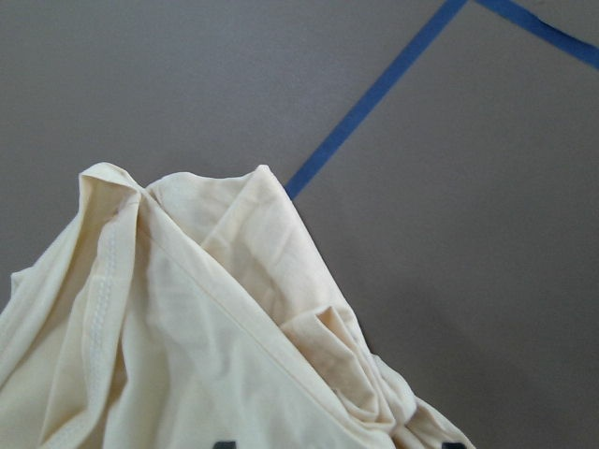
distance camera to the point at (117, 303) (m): 0.237
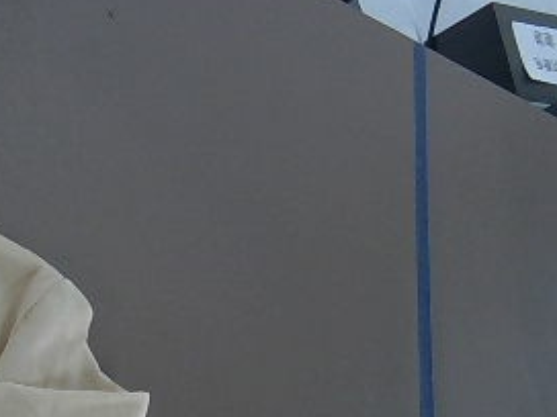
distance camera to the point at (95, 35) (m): 0.451
